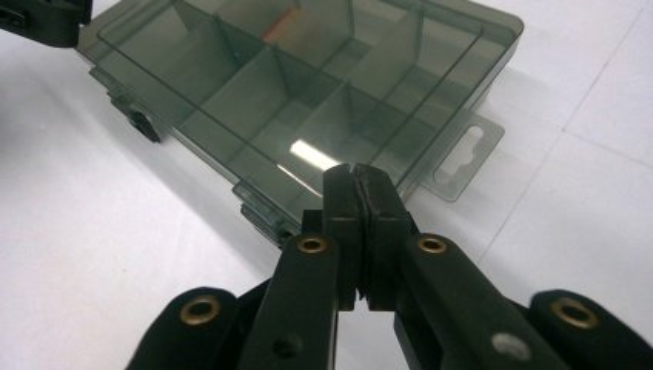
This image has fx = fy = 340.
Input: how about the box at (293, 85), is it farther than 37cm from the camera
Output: no
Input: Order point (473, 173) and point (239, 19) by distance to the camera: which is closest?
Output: point (473, 173)
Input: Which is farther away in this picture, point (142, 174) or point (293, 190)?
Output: point (142, 174)
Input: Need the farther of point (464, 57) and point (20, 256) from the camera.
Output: point (20, 256)
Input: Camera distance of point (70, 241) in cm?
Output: ~18.4cm
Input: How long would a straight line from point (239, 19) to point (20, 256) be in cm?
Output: ~18.1cm
